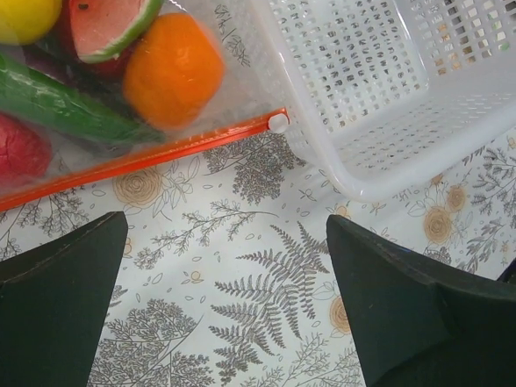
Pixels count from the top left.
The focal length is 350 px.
### If this photo were rotated 90 degrees clockwise, would the green cucumber end up nearer the top or bottom?
top

### A robot computes the horizontal offset from the white slider to the green cucumber in image pixels, with x increasing rightward. Is that offset positive or negative?
negative

### For an observer opposite the camera and looking at it, does the white slider appear to the right of the lemon?
no

### Which way should the lemon slide to reach the nearer side edge of the photo, left or right?
left

### Reading the image line by line, starting at the top like a page of text, which of the white slider or the lemon comes later?
the white slider

### Sliding a ruler held flat across the picture from its bottom edge upward, which of the green cucumber or the lemon does the ruler reach first?
the green cucumber

